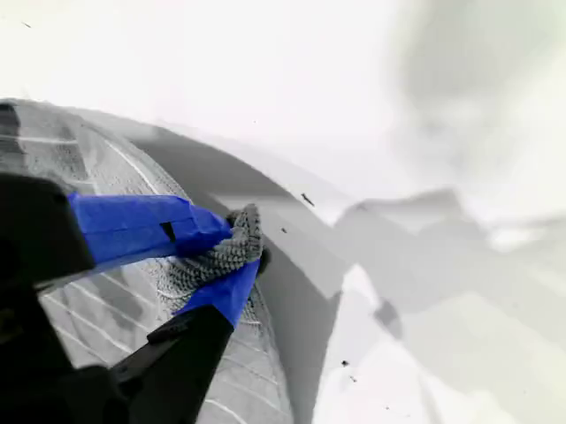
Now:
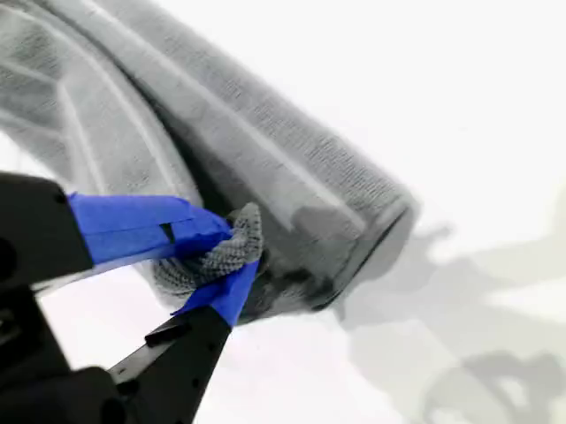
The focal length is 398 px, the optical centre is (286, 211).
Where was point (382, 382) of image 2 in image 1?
out of view
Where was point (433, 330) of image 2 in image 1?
out of view
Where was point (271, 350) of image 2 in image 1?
out of view
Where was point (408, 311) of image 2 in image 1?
out of view
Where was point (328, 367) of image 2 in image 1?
out of view
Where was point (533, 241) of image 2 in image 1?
out of view
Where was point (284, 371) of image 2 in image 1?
out of view
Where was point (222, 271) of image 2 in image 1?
moved
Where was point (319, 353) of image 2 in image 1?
out of view
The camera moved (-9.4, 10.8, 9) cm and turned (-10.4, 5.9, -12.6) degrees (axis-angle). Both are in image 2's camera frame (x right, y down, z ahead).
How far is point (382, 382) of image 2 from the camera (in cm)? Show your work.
Same point in image 1: out of view, so can't triangulate
Depth by eye ≈ 18.2 cm
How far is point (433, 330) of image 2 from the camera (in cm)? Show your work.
Same point in image 1: out of view, so can't triangulate
Depth by eye ≈ 17.0 cm
